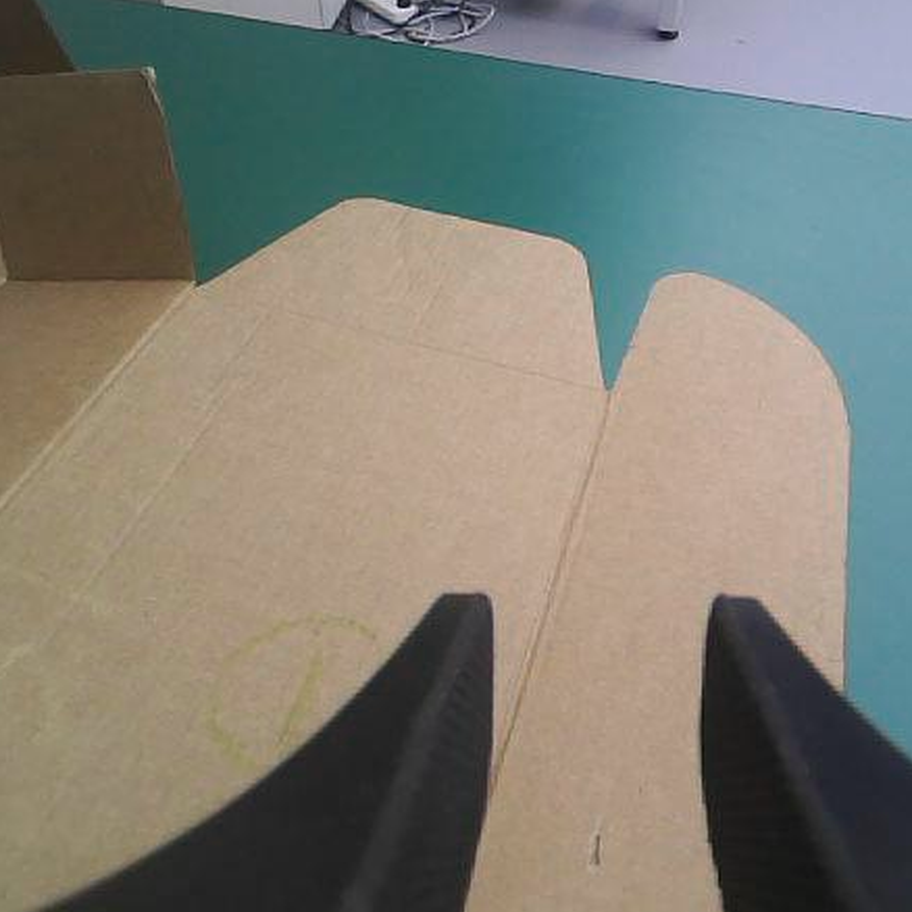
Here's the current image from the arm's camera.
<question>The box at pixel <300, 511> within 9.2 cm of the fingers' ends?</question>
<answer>No</answer>
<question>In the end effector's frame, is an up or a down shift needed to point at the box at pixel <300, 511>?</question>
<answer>Down</answer>
